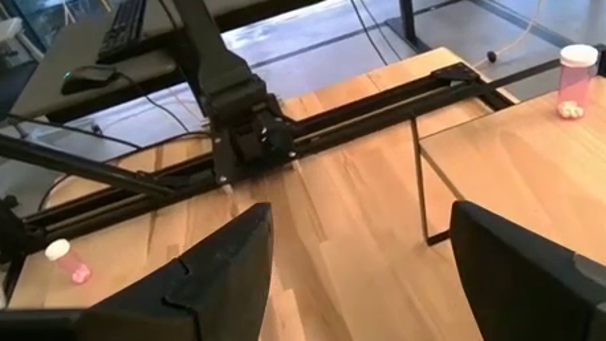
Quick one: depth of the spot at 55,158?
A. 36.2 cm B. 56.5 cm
B
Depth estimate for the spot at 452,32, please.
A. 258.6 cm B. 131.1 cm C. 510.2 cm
A
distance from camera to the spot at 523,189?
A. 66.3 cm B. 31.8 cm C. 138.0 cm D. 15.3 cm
B
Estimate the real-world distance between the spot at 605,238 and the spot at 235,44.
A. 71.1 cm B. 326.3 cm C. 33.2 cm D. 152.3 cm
B
